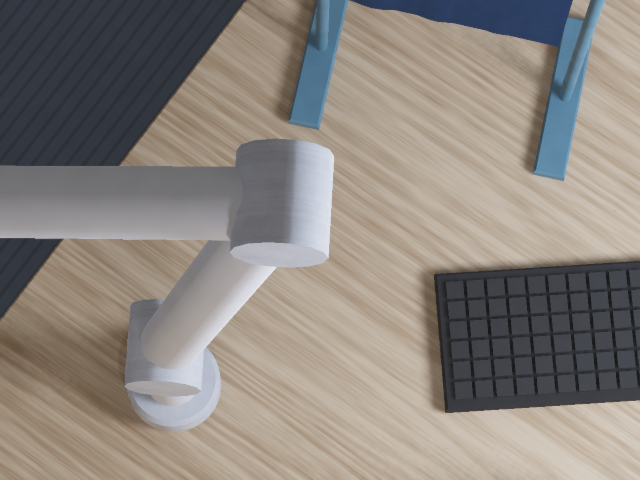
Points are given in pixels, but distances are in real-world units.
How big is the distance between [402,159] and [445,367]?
0.682 feet

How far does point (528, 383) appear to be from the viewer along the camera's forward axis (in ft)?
7.42

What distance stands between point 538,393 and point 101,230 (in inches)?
27.79

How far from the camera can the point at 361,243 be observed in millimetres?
2313

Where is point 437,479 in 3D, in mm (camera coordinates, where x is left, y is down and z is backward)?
(-108, 219, -2257)

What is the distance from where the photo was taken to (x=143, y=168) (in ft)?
5.46

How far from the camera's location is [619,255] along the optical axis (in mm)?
2313

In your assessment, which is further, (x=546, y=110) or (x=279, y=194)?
(x=546, y=110)

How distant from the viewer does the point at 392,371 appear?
2282mm

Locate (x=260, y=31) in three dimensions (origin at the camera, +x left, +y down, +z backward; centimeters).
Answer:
(5.7, -20.0, -236.5)

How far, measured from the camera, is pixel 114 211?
1654mm

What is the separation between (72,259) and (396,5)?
1.304 ft

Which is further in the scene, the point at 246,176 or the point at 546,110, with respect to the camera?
the point at 546,110

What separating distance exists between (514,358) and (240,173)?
690 mm

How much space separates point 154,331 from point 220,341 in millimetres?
275

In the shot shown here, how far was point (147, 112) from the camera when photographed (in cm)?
298.5

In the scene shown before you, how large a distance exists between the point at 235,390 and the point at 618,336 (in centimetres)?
35.7

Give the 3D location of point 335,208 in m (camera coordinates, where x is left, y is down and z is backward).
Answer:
(-0.015, -0.030, -2.321)

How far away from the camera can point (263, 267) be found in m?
1.72

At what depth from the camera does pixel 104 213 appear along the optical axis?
5.435 feet
